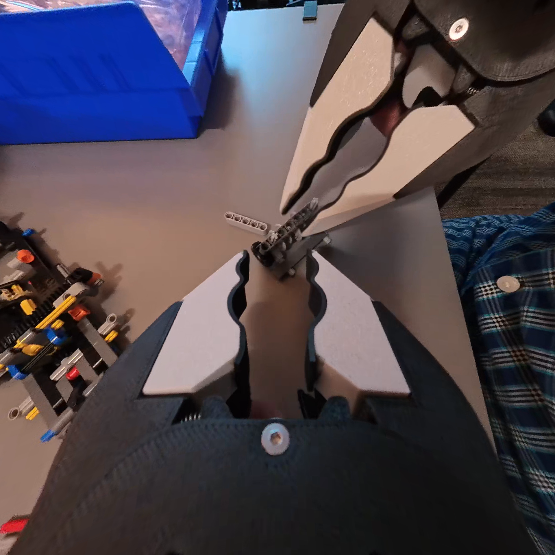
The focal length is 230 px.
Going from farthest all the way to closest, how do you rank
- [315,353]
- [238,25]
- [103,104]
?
[238,25] → [103,104] → [315,353]

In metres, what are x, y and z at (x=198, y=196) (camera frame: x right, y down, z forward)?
(-0.074, -0.075, 0.217)

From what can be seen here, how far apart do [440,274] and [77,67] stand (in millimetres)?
323

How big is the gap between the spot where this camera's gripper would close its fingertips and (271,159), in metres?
0.13

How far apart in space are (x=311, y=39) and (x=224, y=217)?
0.29 metres

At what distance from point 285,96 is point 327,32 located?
138mm

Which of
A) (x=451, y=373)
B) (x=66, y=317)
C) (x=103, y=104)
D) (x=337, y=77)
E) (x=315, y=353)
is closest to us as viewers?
(x=315, y=353)

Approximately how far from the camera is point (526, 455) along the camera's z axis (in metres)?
0.12

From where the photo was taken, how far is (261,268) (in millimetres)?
186

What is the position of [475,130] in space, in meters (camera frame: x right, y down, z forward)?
(0.085, -0.064, 0.100)

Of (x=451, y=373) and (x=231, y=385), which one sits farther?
(x=451, y=373)

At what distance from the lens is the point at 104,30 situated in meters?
0.16

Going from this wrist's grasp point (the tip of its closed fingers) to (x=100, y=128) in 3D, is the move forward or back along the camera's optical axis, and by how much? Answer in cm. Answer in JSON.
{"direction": "forward", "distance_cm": 8.5}

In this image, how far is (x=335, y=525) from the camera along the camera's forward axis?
3.9 cm

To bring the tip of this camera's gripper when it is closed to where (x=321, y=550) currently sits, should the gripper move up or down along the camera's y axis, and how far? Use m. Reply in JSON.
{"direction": "down", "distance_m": 0.058}

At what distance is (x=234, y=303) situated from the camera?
3.86 inches

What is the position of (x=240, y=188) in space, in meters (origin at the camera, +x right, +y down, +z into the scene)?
(-0.034, -0.084, 0.218)

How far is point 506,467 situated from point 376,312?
0.14 metres

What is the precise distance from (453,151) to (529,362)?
0.390ft

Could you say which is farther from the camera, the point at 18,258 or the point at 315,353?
the point at 18,258

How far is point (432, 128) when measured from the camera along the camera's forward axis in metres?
0.11

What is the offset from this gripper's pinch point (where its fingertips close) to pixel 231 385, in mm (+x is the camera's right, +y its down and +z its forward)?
(-14, 49, -80)

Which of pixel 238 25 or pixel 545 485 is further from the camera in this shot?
pixel 238 25

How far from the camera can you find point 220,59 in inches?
11.78

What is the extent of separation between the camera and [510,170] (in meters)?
1.12

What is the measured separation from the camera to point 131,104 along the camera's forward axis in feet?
0.69

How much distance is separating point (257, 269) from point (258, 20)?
0.38 m
